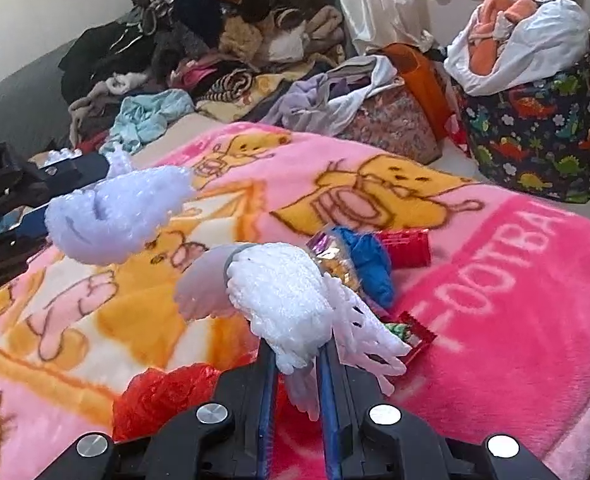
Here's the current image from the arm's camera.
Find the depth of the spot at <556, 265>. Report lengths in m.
0.251
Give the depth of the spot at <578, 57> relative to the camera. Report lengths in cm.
74.2
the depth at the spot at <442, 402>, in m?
0.204
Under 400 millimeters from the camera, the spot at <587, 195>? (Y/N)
N
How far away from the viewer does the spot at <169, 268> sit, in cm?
42.2
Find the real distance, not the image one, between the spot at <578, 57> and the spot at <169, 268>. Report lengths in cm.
108.7
